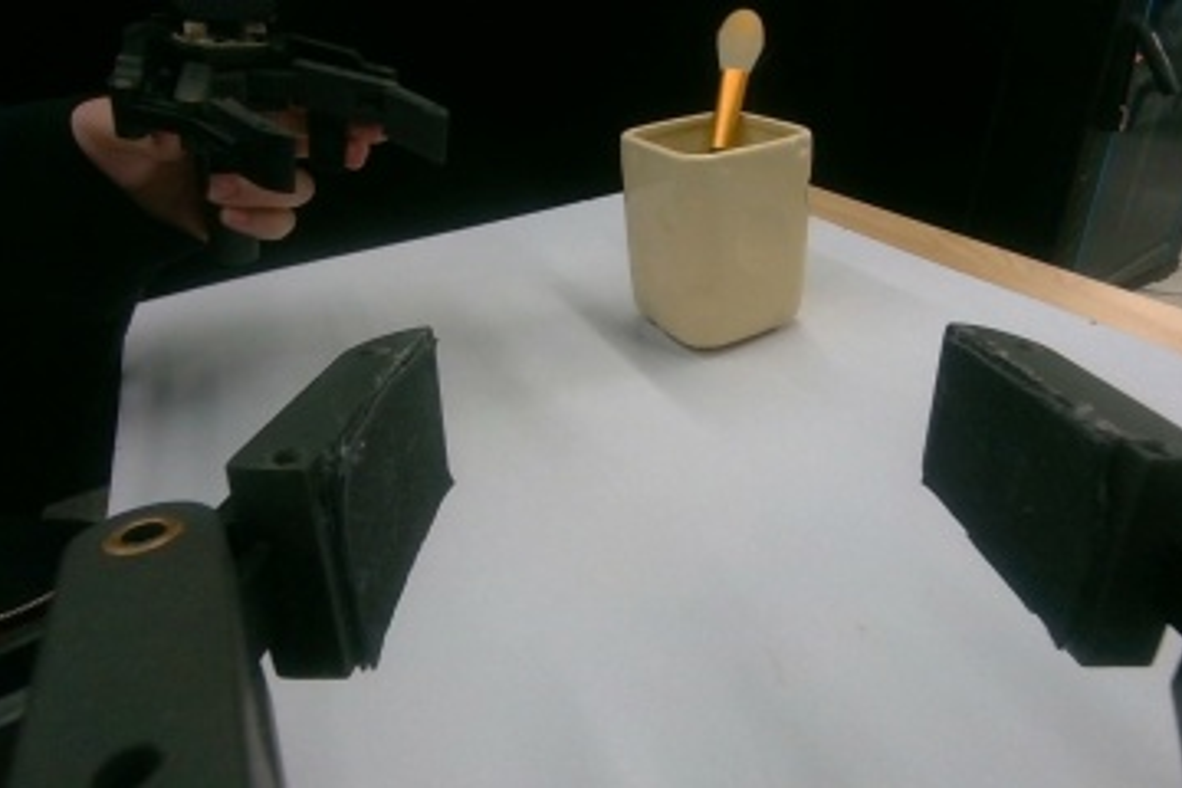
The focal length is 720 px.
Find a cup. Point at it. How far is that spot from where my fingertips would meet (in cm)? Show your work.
Where the fingertips would meet: pixel (692, 435), depth: about 11.2 cm
Cup: pixel (717, 211), depth: about 35.4 cm
Ahead = object depth - fingertip depth = 35.4 - 11.2 = 24.2 cm
Right of the fingertips: about 3.2 cm
Down from the fingertips: about -9.6 cm
Straight-line distance = sqrt(ahead^2 + right^2 + down^2) = sqrt(24.2^2 + 3.2^2 + (-9.6)^2) = 26.2 cm
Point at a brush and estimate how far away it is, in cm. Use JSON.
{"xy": [737, 57], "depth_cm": 39.0}
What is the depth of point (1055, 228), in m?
1.448
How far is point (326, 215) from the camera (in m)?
0.726
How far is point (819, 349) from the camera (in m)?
0.400
